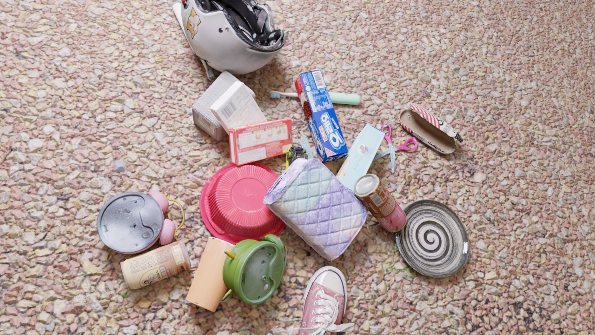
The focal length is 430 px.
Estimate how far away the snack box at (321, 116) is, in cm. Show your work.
Edges: (305, 72), (335, 159)
Actual size parallel to the image plane ≈ 21.1 cm
Apparent size = sqrt((335 - 305)^2 + (159 - 72)^2) = 92 px
Depth = focal length * actual size / apparent size = 430 * 21.1 / 92 = 98.6 cm
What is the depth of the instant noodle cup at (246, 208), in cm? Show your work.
Edges: (203, 221), (283, 222)
Actual size parallel to the image plane ≈ 16.5 cm
Apparent size = sqrt((283 - 203)^2 + (222 - 221)^2) = 80 px
Depth = focal length * actual size / apparent size = 430 * 16.5 / 80 = 88.7 cm
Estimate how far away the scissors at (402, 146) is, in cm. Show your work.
Edges: (381, 126), (417, 147)
Actual size parallel to the image plane ≈ 10.1 cm
Apparent size = sqrt((417 - 381)^2 + (147 - 126)^2) = 42 px
Depth = focal length * actual size / apparent size = 430 * 10.1 / 42 = 103.4 cm
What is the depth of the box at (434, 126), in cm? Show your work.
Edges: (400, 112), (455, 149)
Actual size parallel to the image plane ≈ 16.4 cm
Apparent size = sqrt((455 - 400)^2 + (149 - 112)^2) = 66 px
Depth = focal length * actual size / apparent size = 430 * 16.4 / 66 = 106.8 cm
